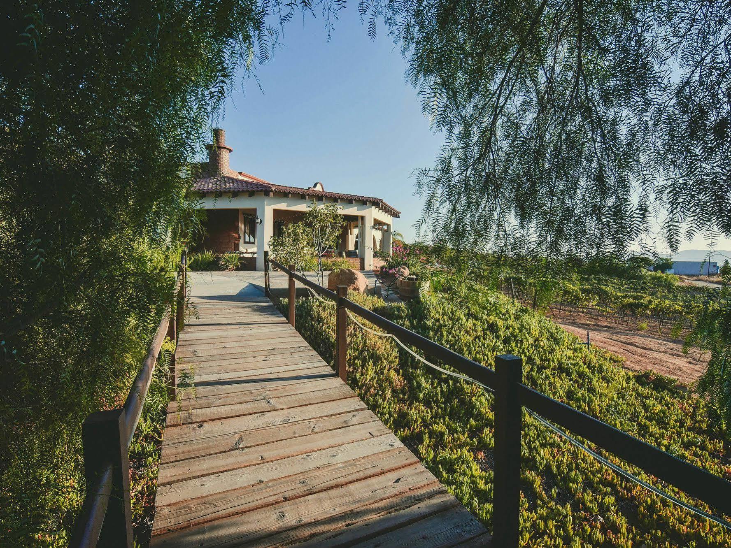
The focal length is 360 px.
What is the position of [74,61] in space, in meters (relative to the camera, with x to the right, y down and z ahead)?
(-0.78, -0.57, 0.98)

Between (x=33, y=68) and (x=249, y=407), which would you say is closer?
(x=33, y=68)

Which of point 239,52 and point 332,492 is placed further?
point 332,492

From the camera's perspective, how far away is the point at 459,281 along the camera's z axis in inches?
97.7

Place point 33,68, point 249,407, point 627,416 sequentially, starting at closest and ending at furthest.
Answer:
point 33,68 < point 249,407 < point 627,416

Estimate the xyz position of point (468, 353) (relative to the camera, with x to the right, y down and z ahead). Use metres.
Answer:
(1.84, 1.41, 6.28)

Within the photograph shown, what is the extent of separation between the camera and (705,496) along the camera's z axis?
86 centimetres

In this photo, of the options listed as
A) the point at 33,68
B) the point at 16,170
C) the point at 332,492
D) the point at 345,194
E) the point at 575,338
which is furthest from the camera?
the point at 345,194

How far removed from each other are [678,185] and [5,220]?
2.52 m

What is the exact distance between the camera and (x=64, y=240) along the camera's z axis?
1125 mm

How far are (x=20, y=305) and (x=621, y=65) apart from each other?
9.39 ft

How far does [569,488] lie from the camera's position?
382 cm

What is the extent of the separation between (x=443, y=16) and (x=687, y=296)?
109 inches

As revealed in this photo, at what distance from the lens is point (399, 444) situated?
260cm

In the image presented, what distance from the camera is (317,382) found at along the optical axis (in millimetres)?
3690

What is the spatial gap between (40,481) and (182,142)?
1204mm

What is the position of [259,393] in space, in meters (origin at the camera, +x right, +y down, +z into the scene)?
(-0.99, 1.13, 3.40)

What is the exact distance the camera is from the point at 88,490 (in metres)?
1.08

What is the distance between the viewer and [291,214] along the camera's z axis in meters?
19.3

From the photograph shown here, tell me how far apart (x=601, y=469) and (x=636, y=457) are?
425 centimetres

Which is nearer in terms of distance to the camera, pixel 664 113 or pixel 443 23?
pixel 664 113

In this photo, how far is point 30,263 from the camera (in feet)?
3.50

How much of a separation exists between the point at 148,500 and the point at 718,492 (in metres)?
3.22
